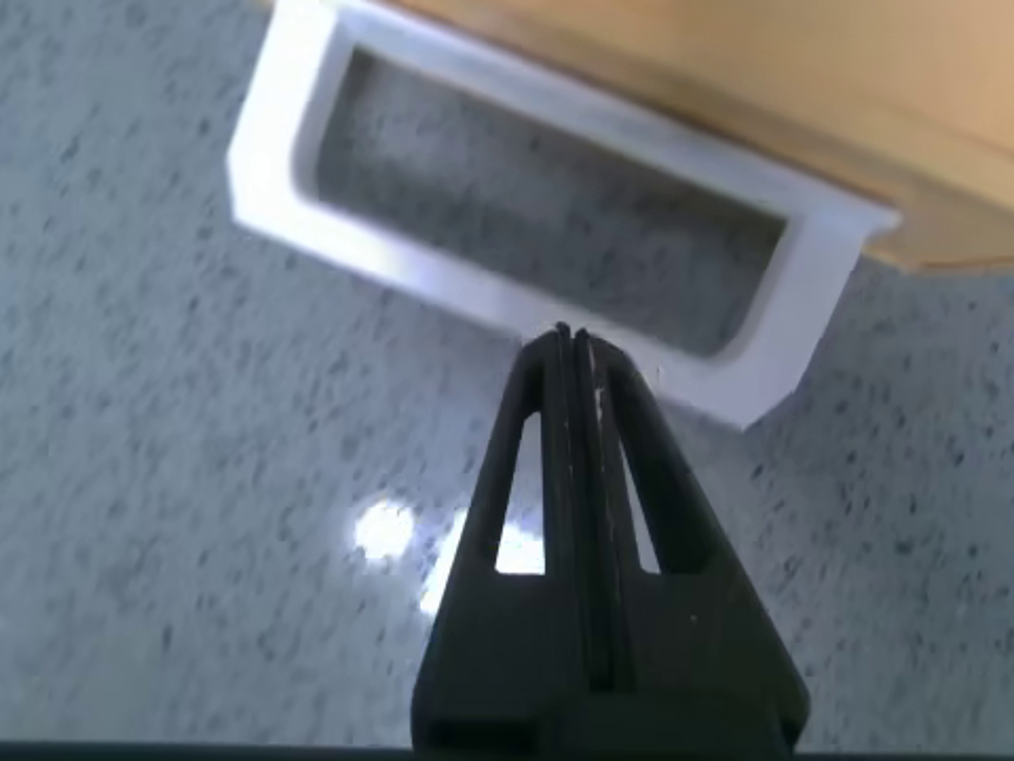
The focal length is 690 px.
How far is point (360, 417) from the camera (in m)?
0.21
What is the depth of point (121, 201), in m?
0.21
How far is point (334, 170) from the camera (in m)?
0.20
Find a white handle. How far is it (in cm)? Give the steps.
Position in the image: (736, 383)
Opposite edges: (249, 89), (827, 322)
Size in the image = sqrt((827 - 249)^2 + (322 - 89)^2) = 623 px
Physical size: about 14.4 cm
Distance from the camera = focal length * physical size / size in the image = 690 * 14.4 / 623 = 15.9 cm
